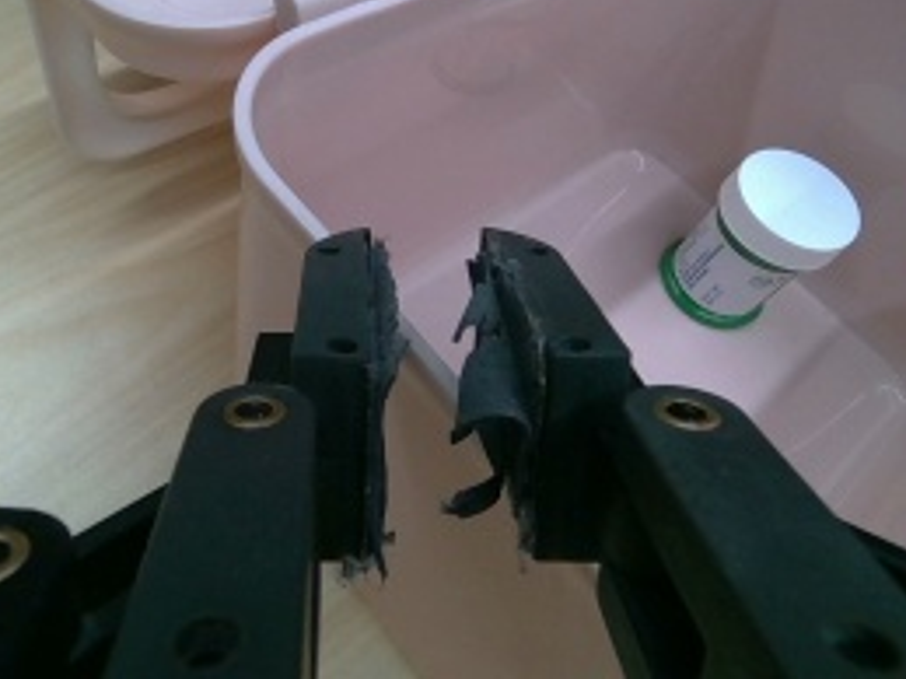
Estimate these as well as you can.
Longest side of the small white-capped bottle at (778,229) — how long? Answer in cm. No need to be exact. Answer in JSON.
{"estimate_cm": 6}
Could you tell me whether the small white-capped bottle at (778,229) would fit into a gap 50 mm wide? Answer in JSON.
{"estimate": true}
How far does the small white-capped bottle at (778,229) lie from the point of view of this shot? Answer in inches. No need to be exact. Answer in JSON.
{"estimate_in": 9}
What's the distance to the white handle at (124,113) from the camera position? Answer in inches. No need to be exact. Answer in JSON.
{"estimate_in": 9}
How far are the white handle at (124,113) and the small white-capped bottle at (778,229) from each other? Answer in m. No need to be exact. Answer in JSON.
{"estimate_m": 0.20}
